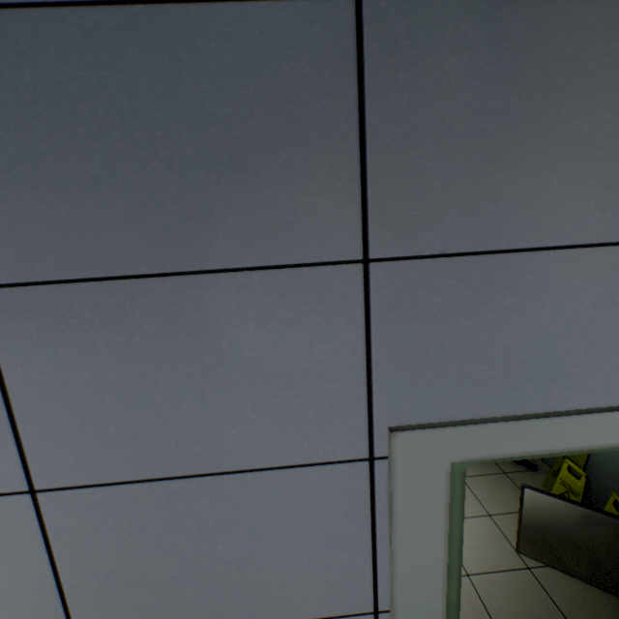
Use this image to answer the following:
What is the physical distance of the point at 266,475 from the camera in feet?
2.50

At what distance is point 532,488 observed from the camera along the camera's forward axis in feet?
7.70

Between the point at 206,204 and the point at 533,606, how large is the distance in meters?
3.37

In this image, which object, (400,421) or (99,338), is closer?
(99,338)

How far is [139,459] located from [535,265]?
3.35ft

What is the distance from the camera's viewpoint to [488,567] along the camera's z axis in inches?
98.7

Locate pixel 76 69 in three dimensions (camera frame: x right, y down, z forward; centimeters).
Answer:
(-43, -44, 57)

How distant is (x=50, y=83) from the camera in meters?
0.57

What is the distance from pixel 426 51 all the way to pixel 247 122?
37cm

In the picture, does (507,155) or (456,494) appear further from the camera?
(456,494)

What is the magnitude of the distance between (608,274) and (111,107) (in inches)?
43.8

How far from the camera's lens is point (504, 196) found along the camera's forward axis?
26.1 inches

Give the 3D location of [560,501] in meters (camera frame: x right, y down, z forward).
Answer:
(1.83, 1.40, 2.25)

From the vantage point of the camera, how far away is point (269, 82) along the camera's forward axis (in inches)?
23.4

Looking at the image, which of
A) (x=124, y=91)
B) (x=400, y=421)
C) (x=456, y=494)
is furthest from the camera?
(x=456, y=494)

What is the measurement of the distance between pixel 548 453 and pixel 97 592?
1222mm

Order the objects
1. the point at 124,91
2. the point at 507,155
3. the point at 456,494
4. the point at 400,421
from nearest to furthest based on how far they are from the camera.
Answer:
the point at 124,91 < the point at 507,155 < the point at 400,421 < the point at 456,494

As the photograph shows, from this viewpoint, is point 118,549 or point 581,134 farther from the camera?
point 118,549

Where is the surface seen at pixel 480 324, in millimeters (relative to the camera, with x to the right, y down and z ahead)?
(396, 35, 718)

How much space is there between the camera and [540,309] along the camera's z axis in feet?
2.36

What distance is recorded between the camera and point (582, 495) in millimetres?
2680

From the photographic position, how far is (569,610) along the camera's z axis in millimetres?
2188

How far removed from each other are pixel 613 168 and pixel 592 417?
22.7 inches
